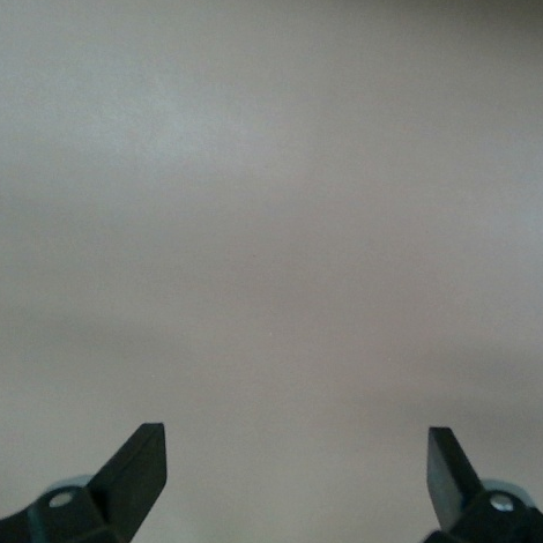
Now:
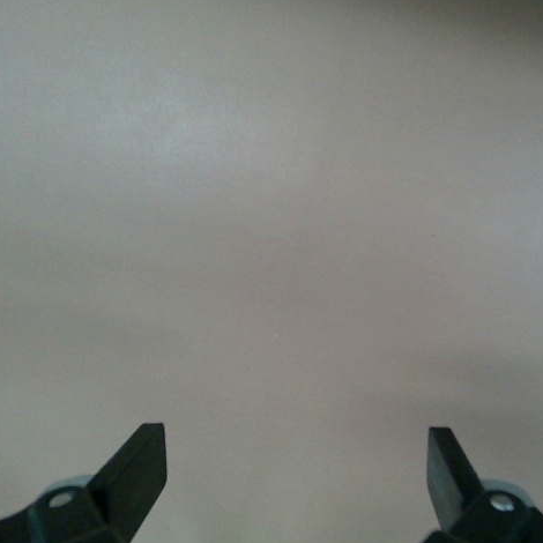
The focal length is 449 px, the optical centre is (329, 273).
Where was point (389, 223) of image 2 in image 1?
[383, 220]
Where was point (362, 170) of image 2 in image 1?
[354, 167]
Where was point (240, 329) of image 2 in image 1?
[235, 328]
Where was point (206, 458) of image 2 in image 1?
[203, 457]
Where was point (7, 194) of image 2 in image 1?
[0, 197]
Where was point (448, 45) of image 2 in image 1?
[439, 40]
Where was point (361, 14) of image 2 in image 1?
[350, 10]
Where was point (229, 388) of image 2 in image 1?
[225, 388]
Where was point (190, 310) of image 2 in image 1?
[184, 310]
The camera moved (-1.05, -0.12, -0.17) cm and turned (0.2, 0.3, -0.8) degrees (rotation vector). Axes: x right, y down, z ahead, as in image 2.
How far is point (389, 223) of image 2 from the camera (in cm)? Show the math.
Same point in image 1: (383, 220)
Lens distortion: small
Corrected for the turn = (383, 220) rotated by (-0.2, -0.3, 0.8) degrees = (381, 222)
Parallax in x = 381 - 389 = -8 px, too small to triangulate
Estimated depth ≈ 56.2 cm
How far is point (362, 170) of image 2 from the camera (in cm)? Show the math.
Same point in image 1: (354, 167)
Lens distortion: small
Corrected for the turn = (354, 167) rotated by (-0.2, -0.3, 0.8) degrees = (353, 169)
Parallax in x = 353 - 362 = -9 px, too small to triangulate
Estimated depth ≈ 55.6 cm
